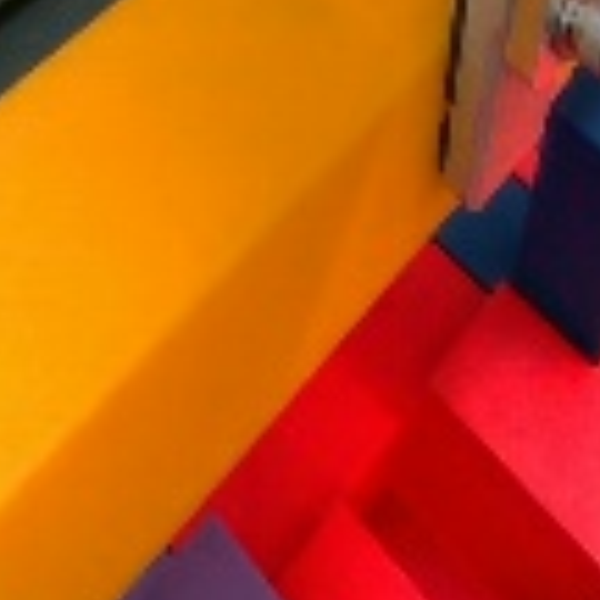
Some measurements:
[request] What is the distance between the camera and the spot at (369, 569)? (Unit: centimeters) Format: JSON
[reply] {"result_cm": 21.2}
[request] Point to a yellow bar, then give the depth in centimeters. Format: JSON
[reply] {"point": [169, 208], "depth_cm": 10.5}
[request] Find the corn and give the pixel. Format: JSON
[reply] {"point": null}
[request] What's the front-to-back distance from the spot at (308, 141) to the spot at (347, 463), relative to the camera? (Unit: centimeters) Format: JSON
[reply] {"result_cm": 12.3}
